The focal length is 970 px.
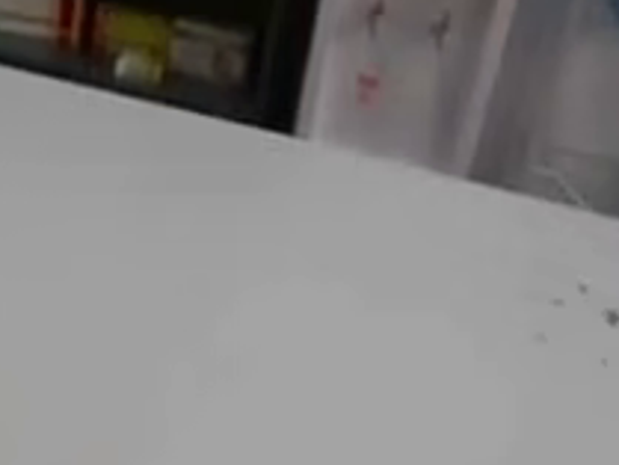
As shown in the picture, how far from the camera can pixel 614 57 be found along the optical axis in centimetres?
189.7

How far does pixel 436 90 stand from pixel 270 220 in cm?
110.8

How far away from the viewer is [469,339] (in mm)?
470

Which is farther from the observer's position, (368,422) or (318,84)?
(318,84)

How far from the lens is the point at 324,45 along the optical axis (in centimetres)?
158.4

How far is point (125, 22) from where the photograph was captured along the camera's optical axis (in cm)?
190.4

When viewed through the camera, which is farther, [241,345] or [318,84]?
[318,84]

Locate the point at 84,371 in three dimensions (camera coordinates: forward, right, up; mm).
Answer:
(385, -91, -56)

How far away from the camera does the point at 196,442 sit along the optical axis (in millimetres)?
358

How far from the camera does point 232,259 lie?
496mm

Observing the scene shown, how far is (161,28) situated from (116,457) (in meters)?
1.63

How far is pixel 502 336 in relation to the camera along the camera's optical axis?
47.9 centimetres

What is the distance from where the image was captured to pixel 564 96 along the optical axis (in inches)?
76.40

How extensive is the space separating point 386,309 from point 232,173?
162 millimetres

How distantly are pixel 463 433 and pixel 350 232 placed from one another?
0.593ft

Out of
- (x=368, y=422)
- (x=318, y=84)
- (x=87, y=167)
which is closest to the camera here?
(x=368, y=422)

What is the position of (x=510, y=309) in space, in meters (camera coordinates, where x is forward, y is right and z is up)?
(0.508, 0.104, -0.040)

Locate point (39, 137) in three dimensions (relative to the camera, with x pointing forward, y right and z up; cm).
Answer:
(59.4, -16.6, 5.8)

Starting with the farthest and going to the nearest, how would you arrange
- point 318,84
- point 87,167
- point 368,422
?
point 318,84 → point 87,167 → point 368,422

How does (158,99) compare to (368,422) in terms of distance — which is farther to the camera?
(158,99)

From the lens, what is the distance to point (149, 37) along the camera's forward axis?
6.209ft

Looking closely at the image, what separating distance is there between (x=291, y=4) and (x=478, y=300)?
1.37m

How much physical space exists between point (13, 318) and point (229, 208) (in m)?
0.17
